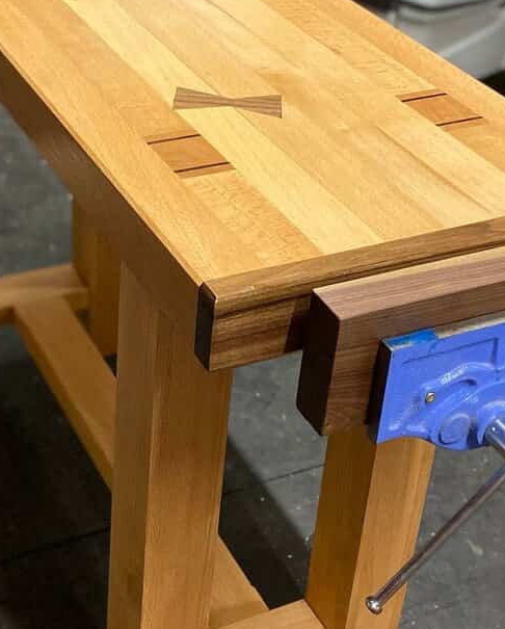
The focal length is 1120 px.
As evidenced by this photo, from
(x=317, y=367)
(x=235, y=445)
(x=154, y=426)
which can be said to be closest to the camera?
(x=317, y=367)

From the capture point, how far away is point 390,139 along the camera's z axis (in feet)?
3.44

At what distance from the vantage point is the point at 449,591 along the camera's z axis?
66.4 inches

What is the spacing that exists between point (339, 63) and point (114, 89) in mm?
258

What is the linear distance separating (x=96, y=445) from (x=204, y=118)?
2.19 feet

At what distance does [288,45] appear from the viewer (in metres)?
1.21

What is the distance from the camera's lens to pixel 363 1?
2.83 metres

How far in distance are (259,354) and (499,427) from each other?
9.4 inches

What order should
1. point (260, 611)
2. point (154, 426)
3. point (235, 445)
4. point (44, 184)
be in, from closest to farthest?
point (154, 426) → point (260, 611) → point (235, 445) → point (44, 184)

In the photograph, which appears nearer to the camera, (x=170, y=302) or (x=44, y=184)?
(x=170, y=302)

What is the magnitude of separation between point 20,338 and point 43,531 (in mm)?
517

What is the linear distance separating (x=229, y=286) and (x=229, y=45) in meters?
0.46

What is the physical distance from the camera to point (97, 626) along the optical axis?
1.58 meters

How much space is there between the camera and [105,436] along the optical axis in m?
1.59

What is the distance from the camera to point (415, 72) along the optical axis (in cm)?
119

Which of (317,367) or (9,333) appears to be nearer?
(317,367)

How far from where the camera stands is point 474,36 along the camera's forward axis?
9.35 ft

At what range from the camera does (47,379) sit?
5.87ft

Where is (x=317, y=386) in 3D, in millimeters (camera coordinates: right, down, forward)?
(51, 56, 883)

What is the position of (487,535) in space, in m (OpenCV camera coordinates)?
(0.37, 0.35, 1.79)

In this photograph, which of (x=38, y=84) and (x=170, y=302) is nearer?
(x=170, y=302)

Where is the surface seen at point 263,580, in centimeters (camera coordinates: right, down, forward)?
(2, 39, 168)

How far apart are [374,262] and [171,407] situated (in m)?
0.26
